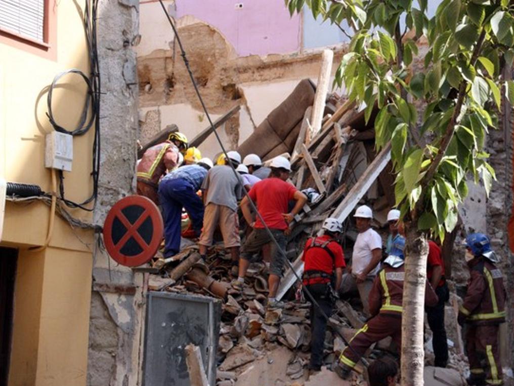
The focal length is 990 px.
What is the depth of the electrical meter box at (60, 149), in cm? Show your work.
Endpoints: (59, 131), (59, 170)
Actual span ≈ 34.2 cm
Span in pixels = 170 - 131 = 39 px
Distance = focal length · actual span / span in pixels = 990 · 34.2 / 39 = 868.2 cm
